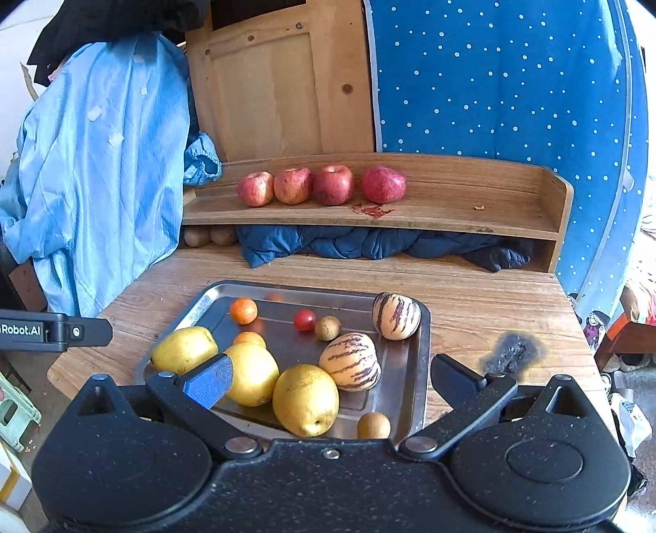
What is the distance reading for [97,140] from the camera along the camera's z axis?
0.351m

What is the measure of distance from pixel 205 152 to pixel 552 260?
1.967ft

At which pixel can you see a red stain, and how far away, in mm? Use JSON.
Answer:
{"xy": [372, 211], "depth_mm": 435}

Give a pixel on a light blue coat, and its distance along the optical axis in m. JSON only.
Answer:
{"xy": [101, 164], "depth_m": 0.368}

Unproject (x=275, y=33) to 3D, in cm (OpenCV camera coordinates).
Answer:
(-9.3, -41.5, 38.0)

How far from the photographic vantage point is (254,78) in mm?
443

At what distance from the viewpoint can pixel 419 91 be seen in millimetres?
381

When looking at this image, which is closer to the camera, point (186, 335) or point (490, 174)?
point (186, 335)

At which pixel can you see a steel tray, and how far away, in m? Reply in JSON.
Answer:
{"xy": [410, 370], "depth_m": 0.275}

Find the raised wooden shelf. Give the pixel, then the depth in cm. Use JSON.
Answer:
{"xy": [451, 206], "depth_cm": 42.7}

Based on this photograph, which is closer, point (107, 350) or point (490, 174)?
point (107, 350)

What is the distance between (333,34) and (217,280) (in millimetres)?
430

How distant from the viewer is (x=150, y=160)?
0.461 m

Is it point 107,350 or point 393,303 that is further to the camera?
point 107,350

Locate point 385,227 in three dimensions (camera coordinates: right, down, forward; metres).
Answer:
(0.077, -0.078, 0.431)

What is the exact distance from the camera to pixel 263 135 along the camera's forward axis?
0.510 meters

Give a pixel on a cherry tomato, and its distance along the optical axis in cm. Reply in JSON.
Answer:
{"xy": [305, 319], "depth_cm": 33.4}

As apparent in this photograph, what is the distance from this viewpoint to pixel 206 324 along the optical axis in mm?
362

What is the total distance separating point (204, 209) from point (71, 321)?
43.4 centimetres

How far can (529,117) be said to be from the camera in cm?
34.8

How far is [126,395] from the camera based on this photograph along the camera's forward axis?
0.242 ft

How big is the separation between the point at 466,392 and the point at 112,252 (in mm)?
530
